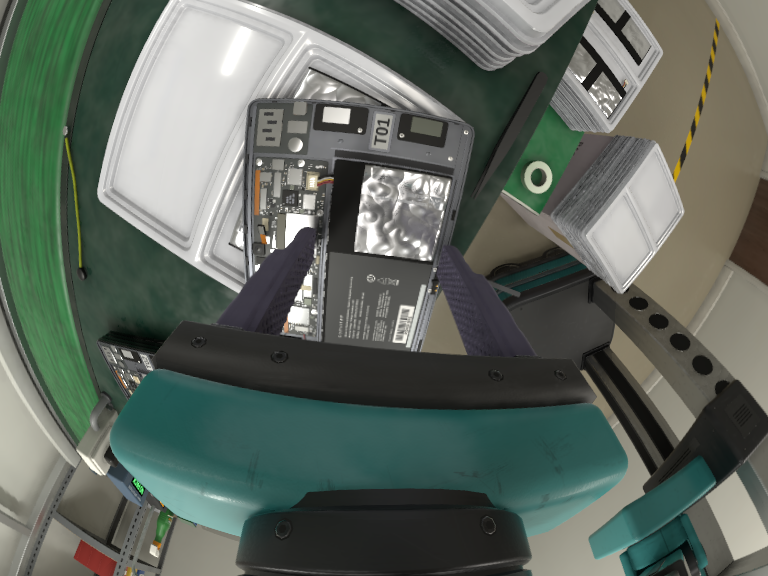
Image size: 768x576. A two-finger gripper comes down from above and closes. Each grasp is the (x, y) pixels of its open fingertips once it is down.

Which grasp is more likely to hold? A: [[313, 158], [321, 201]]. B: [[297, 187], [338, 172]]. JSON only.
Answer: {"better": "A", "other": "slips"}

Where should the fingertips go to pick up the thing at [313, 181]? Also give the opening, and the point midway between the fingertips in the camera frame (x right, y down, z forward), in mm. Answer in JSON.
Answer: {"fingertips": [[312, 215], [325, 142]], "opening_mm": 53, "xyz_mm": [-45, -74, 188]}

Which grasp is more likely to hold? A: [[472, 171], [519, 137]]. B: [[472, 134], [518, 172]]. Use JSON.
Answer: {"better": "B", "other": "slips"}

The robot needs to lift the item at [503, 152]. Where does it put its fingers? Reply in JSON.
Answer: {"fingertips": [[483, 113], [527, 160]]}

